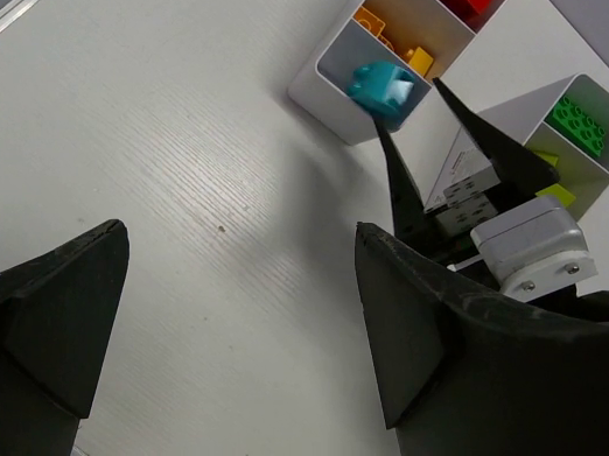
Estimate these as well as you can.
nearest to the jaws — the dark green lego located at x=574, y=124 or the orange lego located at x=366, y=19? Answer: orange lego
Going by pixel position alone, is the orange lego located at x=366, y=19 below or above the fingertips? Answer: above
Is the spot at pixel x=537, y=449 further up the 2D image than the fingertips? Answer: no
